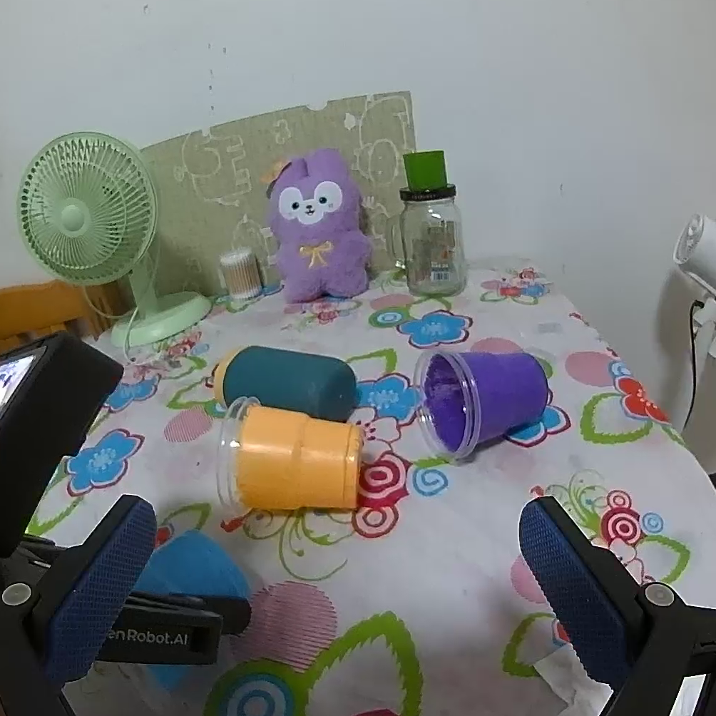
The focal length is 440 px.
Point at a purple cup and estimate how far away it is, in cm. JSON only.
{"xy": [483, 401], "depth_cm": 25.7}
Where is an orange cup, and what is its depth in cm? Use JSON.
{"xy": [294, 458], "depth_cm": 24.7}
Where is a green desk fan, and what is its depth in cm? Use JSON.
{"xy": [91, 229], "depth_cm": 48.0}
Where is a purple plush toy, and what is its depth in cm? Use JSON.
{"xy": [319, 222], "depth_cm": 57.1}
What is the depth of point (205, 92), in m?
0.567
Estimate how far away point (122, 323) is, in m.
0.649
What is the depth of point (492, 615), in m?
0.187
